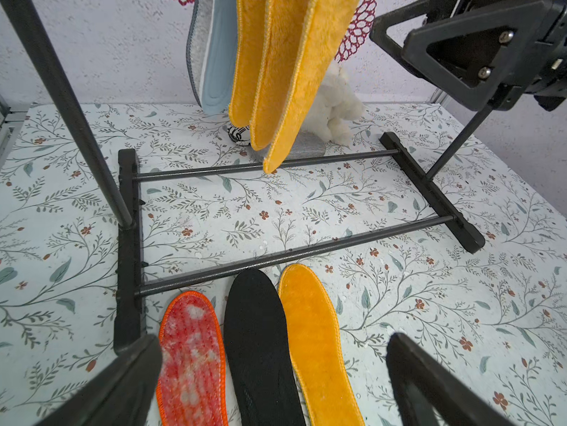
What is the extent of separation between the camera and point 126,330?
0.829ft

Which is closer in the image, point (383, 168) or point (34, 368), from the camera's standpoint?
point (34, 368)

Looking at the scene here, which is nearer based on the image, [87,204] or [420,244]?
[87,204]

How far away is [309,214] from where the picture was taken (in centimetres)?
41.8

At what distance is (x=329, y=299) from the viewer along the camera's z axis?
0.33 metres

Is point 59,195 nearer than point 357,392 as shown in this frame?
No

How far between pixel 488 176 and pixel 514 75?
0.59 m

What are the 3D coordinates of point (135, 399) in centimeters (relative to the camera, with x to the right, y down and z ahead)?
(-4.4, 5.2, 7.0)

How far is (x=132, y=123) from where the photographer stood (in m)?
0.47

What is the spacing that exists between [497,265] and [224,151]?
1.813ft

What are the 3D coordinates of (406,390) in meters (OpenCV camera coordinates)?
(0.041, 0.055, 0.079)

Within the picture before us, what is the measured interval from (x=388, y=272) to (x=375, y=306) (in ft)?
0.20

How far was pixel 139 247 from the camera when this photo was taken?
0.32 metres

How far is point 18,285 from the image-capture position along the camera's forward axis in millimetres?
279

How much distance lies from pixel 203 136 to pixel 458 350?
54.1cm

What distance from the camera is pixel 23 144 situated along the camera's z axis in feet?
1.30

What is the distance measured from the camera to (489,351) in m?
0.34

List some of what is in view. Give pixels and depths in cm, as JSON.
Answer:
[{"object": "grey pouch", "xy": [306, 146], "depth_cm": 50.0}, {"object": "white plush toy", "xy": [335, 107], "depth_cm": 50.6}]
